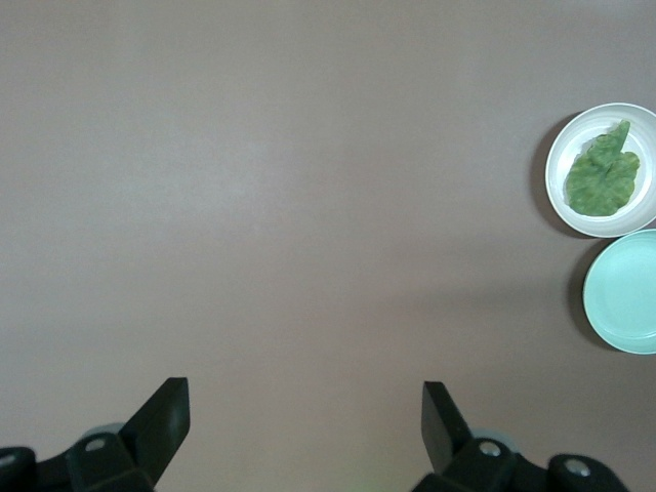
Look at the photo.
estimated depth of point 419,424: 671 mm
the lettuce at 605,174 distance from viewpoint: 599 mm
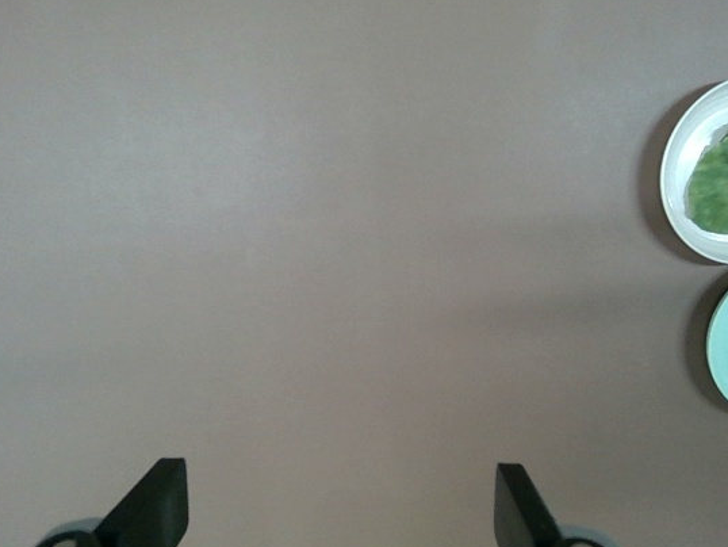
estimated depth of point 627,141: 567 mm
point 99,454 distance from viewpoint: 640 mm
